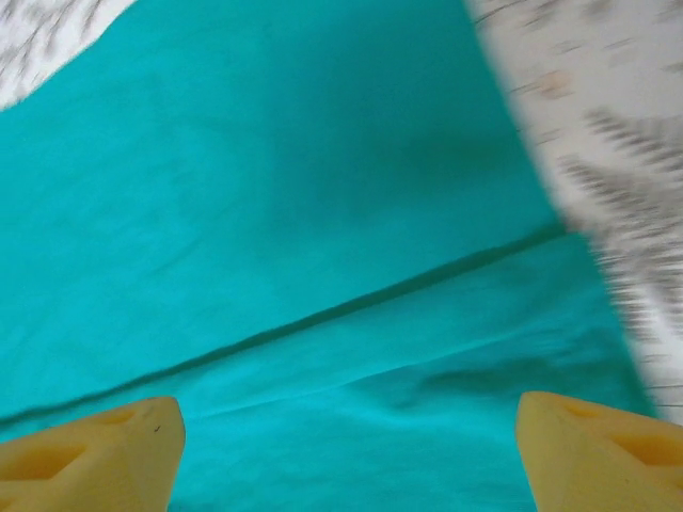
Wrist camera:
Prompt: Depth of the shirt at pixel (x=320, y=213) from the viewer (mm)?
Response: 187 mm

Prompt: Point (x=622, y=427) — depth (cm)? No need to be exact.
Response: 7 cm

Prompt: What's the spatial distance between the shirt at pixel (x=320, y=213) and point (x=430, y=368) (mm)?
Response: 81 mm

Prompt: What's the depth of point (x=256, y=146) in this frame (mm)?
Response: 200 mm

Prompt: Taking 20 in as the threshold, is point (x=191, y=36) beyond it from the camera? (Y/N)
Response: N

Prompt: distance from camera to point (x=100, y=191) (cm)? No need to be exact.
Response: 23 cm

